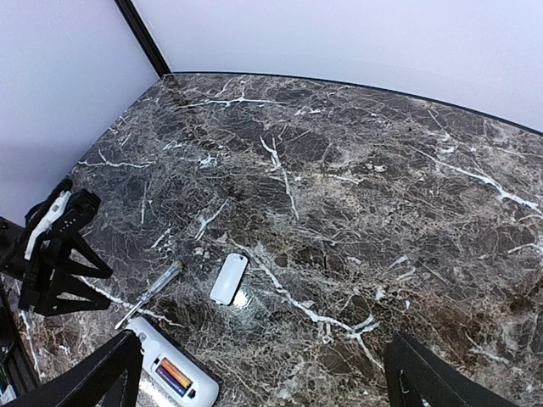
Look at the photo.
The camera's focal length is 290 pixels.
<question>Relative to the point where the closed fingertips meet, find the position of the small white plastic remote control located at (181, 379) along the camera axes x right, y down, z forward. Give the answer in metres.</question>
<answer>[-0.084, 0.127, 0.159]</answer>
